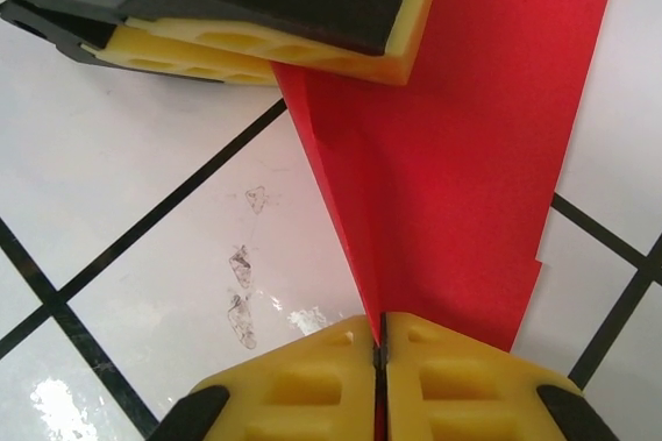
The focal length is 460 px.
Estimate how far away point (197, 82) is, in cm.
13.6
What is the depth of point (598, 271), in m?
0.11
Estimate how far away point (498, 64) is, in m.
0.13
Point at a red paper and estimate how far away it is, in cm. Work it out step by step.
Location: (435, 170)
Endpoints: (281, 88), (562, 159)
Span in the image = sqrt((562 - 281)^2 + (159 - 88)^2) = 290 px
True span ≈ 7.4 cm
Distance from the camera = focal length * true span / span in the image = 460 * 7.4 / 290 = 11.7 cm
